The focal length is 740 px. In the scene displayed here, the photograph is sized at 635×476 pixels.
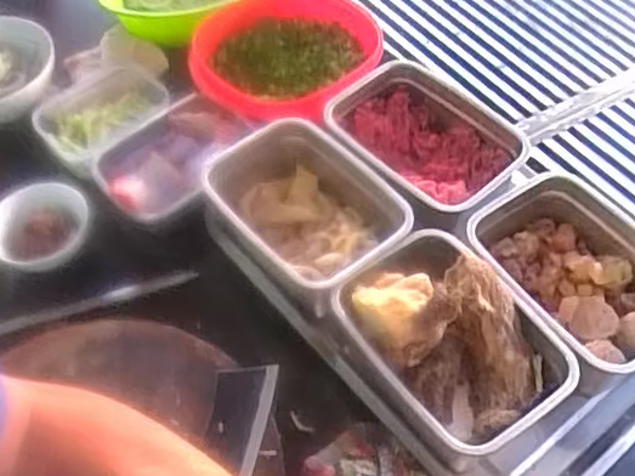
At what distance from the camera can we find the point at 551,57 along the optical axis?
2.035m

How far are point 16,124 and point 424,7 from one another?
1430 mm

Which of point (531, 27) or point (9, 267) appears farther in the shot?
point (531, 27)

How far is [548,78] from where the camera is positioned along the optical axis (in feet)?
6.537

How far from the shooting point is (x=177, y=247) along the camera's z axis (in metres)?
0.820

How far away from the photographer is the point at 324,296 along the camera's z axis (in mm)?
728

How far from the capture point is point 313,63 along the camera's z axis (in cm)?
96.2

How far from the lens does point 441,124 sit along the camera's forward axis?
852mm

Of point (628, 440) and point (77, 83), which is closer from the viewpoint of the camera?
point (628, 440)

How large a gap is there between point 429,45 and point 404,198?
4.597ft

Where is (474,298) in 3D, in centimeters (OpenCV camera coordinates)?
(14.1, 5.4, 66.3)

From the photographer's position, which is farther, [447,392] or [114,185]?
[114,185]

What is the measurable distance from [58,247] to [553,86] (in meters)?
1.568

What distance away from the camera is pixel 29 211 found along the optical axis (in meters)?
0.839

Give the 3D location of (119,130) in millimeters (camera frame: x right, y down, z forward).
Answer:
(-241, -131, 904)

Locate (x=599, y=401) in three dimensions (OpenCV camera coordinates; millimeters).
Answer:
(270, 156, 707)

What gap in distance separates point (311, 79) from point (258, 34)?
0.094 metres

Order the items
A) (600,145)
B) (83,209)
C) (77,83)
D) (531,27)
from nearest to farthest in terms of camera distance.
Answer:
1. (83,209)
2. (77,83)
3. (600,145)
4. (531,27)

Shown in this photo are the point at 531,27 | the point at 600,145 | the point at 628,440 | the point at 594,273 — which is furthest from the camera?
the point at 531,27

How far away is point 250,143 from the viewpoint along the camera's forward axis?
850mm

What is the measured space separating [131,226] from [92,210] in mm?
49

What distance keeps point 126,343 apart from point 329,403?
0.211 metres

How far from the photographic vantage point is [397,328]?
65.3 centimetres
